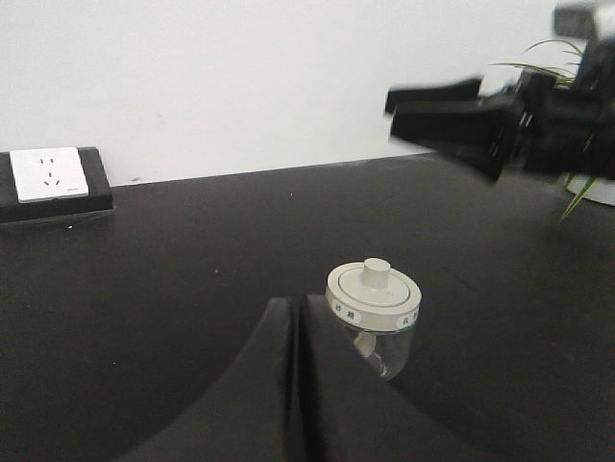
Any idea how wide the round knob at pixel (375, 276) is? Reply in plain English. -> For the round knob at pixel (375, 276), the width is 2.1 centimetres.
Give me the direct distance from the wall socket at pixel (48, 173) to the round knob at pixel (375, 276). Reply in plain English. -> As the crow flies, the wall socket at pixel (48, 173) to the round knob at pixel (375, 276) is 49.4 centimetres.
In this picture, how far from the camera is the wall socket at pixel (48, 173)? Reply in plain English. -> From where the picture was taken, the wall socket at pixel (48, 173) is about 65.0 centimetres away.
